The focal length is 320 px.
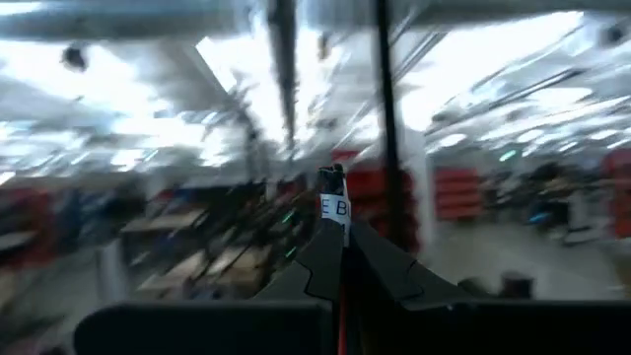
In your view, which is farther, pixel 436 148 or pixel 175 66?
pixel 436 148

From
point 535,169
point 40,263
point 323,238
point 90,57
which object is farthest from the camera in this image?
point 535,169

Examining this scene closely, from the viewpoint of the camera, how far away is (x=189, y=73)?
312.4 centimetres

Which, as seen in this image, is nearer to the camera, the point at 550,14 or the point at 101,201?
the point at 550,14

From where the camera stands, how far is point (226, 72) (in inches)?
123.02

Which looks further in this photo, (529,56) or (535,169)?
(535,169)

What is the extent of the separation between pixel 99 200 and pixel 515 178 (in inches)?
201.09

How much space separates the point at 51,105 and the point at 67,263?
5.689 feet

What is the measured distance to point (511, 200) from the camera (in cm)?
411.4

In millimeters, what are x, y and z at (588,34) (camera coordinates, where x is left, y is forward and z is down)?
(-2429, 2840, -1314)

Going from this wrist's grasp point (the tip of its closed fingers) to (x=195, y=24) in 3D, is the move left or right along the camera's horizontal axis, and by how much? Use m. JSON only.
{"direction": "left", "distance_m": 0.952}

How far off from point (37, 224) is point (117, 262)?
0.985 metres

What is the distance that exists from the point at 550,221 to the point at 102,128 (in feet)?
17.893

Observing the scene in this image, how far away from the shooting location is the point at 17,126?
3348 mm

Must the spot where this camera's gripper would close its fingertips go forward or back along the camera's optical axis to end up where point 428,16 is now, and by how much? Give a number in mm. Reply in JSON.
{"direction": "forward", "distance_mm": 2437}

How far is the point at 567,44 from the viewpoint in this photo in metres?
2.951

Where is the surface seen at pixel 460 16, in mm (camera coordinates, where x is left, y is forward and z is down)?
(-1141, 2524, -1308)

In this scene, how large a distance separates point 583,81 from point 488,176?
1408 millimetres

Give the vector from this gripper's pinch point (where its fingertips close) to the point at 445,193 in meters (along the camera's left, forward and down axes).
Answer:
(-1.655, 4.058, 0.156)

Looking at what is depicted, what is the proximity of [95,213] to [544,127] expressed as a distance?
5.448 meters

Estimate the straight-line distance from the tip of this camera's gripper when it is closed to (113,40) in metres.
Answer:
3.236

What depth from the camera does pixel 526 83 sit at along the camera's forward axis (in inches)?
139.44

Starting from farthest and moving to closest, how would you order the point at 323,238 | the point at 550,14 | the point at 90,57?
the point at 90,57
the point at 550,14
the point at 323,238

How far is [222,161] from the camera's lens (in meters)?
3.868

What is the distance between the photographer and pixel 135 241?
351.2 centimetres

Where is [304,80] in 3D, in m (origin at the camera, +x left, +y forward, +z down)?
(0.139, 3.280, -1.027)

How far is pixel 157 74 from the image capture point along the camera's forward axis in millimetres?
3107
